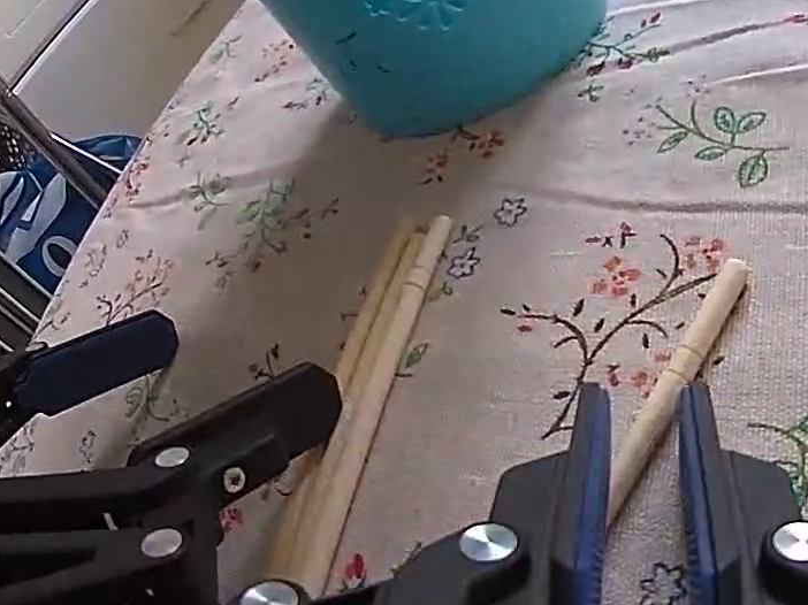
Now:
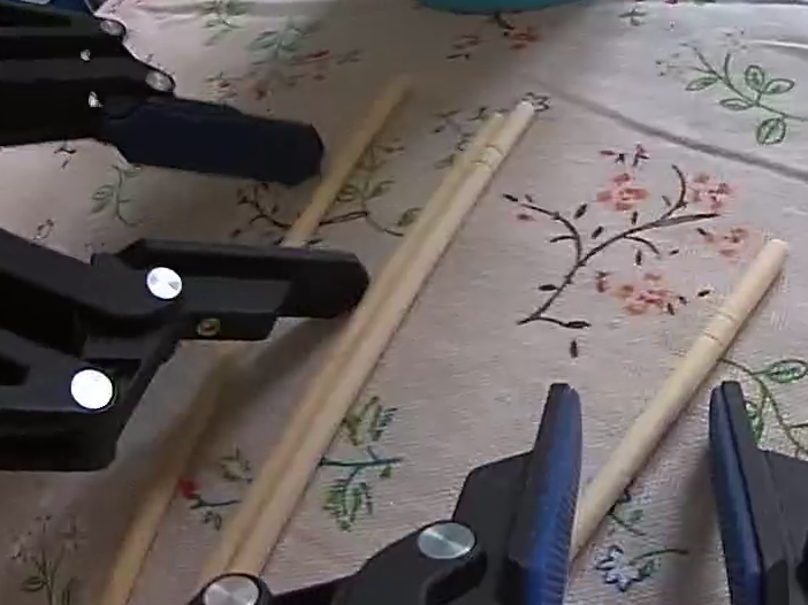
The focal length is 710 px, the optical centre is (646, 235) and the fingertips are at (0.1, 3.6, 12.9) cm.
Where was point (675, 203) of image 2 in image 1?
[670, 273]
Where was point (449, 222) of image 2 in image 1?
[454, 351]
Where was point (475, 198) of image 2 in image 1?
[474, 320]
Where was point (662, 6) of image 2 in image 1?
[617, 73]
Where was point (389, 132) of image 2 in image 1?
[380, 276]
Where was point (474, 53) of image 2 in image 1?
[446, 173]
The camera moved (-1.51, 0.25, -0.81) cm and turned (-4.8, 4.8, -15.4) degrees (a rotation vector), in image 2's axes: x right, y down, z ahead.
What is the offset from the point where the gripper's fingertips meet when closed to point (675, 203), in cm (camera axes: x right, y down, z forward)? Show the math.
Same point in image 1: (670, 273)
Lens distortion: small
Without the rotation = (670, 273) rotated by (4.8, -4.8, 15.4) degrees = (608, 211)
Disparity in x = 608 - 675 = -67 px
Pixels from centre = 608 - 646 = -38 px
Depth = (focal length · move right - pixels from centre · move ahead) / disparity = (710 · (-1.51) - (-38) · (-0.81)) / (-67) = (-1072.1 - 30.78) / (-67) = -1102.88 / (-67) = 16.5 cm
Right of the camera = (x - centre x) · depth / focal length = (675 - 646) · 16.5 / 710 = 0.7 cm
Down from the camera = (y - centre y) · depth / focal length = (203 - 235) · 16.5 / 710 = -0.7 cm
From the fingertips = (right, down, depth) - fingertips = (0.7, -0.7, 16.5) - (0.1, 3.6, 12.9) = (0.6, -4.3, 3.6) cm
Is that point where the fingertips would close? no
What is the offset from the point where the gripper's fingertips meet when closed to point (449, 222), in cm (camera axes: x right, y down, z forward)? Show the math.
Same point in image 1: (454, 351)
Lens distortion: small
Without the rotation = (454, 351) rotated by (4.8, -4.8, 15.4) degrees = (374, 230)
Disparity in x = 374 - 449 = -75 px
Pixels from centre = 374 - 646 = -272 px
Depth = (focal length · move right - pixels from centre · move ahead) / disparity = (710 · (-1.51) - (-272) · (-0.81)) / (-75) = (-1072.1 - 220.32) / (-75) = -1292.42 / (-75) = 17.2 cm
Right of the camera = (x - centre x) · depth / focal length = (449 - 646) · 17.2 / 710 = -4.8 cm
Down from the camera = (y - centre y) · depth / focal length = (222 - 235) · 17.2 / 710 = -0.3 cm
From the fingertips = (right, down, depth) - fingertips = (-4.8, -0.3, 17.2) - (0.1, 3.6, 12.9) = (-4.9, -3.9, 4.3) cm
Is that point where the fingertips would close? no
